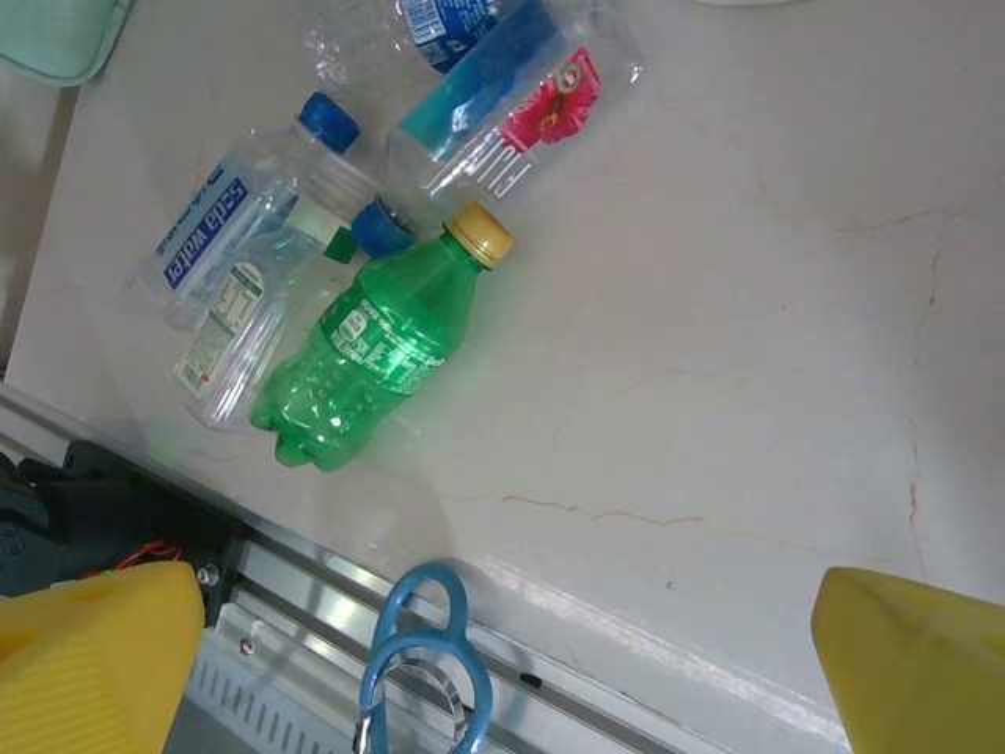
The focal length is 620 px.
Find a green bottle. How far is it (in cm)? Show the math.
Position in the image: (369, 354)
Edges: (275, 451), (494, 217)
Size in the image = √((494 − 275)² + (451 − 217)²) = 320 px
Physical size ≈ 15.7 cm
Distance = focal length × physical size ÷ size in the image = 620 × 15.7 ÷ 320 = 30.4 cm
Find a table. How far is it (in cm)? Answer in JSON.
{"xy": [754, 314], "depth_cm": 26.1}
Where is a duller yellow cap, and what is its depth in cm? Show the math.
Position in the image: (479, 234)
Edges: (458, 212), (503, 256)
Size in the image = √((503 − 458)² + (256 − 212)²) = 63 px
Physical size ≈ 2.9 cm
Distance = focal length × physical size ÷ size in the image = 620 × 2.9 ÷ 63 = 28.5 cm
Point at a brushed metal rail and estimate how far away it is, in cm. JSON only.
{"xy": [316, 580], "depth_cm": 35.6}
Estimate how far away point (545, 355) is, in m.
0.304
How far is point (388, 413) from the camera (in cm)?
34.3
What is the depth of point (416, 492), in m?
0.330
